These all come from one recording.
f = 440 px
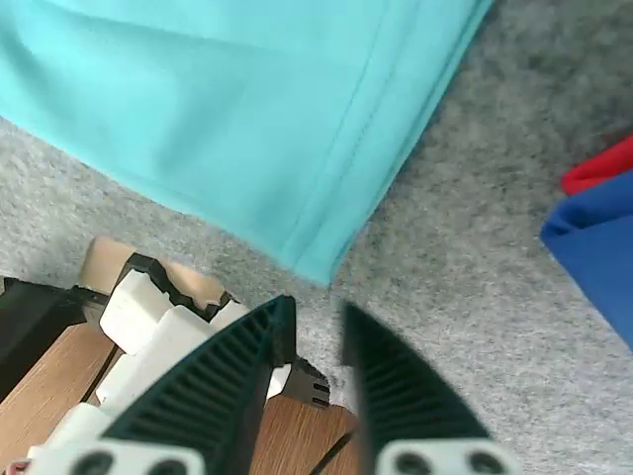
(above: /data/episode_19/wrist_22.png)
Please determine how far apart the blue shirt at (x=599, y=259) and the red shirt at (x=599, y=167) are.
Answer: About 2.7 cm.
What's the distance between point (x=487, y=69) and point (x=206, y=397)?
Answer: About 10.0 cm.
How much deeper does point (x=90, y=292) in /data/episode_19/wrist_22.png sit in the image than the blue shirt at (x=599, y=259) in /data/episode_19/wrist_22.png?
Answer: About 16.3 cm.
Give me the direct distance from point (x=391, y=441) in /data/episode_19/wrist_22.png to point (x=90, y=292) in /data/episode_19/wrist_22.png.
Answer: About 23.8 cm.
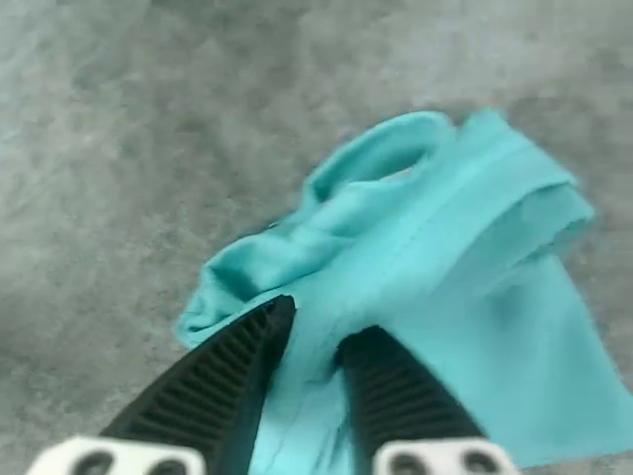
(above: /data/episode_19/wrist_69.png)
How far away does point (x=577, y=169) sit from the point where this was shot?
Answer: About 16.1 cm.
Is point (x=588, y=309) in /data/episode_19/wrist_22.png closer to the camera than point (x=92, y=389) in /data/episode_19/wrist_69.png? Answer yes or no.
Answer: Yes.
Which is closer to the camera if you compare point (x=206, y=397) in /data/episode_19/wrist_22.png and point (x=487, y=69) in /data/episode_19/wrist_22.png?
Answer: Point (x=206, y=397) in /data/episode_19/wrist_22.png.
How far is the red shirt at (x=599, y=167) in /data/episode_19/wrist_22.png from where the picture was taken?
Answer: About 11.4 cm.
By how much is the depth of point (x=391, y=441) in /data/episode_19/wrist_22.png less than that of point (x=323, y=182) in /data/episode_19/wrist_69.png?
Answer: 7.7 cm.
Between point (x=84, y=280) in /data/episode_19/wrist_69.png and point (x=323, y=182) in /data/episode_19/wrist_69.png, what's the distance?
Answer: About 10.3 cm.
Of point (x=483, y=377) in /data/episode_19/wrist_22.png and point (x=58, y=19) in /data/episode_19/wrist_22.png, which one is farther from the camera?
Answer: Point (x=483, y=377) in /data/episode_19/wrist_22.png.
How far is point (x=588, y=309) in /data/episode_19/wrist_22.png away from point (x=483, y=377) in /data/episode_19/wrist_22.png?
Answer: About 5.7 cm.
